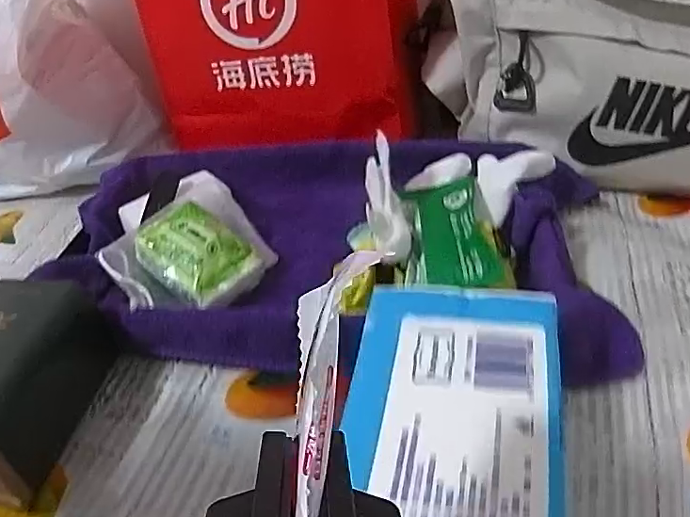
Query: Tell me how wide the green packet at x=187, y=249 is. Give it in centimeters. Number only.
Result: 5.6
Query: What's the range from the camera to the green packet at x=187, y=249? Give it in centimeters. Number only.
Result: 35.9
